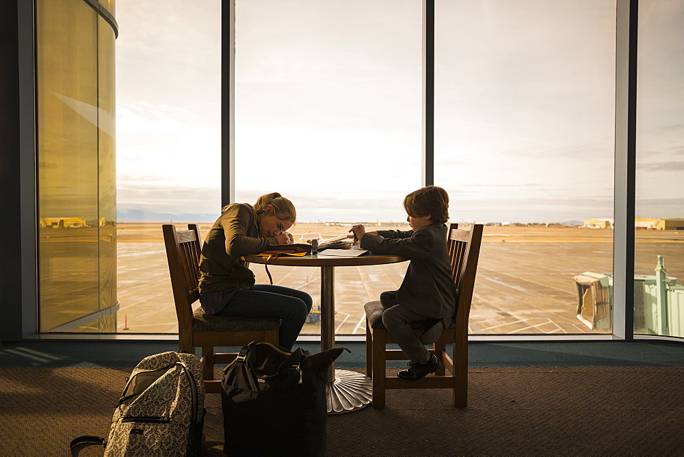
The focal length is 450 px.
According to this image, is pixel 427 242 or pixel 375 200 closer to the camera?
pixel 427 242

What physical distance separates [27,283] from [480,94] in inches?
143

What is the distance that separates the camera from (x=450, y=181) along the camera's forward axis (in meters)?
3.34

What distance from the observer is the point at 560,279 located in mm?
3887

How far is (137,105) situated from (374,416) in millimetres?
2819

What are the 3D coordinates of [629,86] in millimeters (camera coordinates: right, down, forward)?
(2065, -1019, 3201)

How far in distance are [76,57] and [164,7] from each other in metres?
0.78

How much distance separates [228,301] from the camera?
6.70 feet

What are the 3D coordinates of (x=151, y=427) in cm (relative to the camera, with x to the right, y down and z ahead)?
(-62, 65, 146)

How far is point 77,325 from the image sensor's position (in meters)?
3.45

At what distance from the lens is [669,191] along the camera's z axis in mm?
3252

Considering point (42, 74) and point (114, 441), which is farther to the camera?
point (42, 74)

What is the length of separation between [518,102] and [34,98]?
143 inches

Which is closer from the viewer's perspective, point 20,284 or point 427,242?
point 427,242

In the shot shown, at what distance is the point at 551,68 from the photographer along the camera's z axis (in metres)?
3.38

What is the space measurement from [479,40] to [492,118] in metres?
0.58

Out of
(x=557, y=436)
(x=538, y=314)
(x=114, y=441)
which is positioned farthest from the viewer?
(x=538, y=314)

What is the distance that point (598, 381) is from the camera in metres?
2.46

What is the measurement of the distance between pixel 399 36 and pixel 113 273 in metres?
2.95

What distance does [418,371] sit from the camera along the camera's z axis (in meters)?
2.03

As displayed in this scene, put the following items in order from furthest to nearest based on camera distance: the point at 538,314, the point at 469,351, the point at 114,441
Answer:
the point at 538,314 > the point at 469,351 > the point at 114,441

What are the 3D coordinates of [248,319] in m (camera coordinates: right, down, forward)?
(-0.42, 0.41, 2.00)

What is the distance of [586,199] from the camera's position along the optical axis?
339 cm
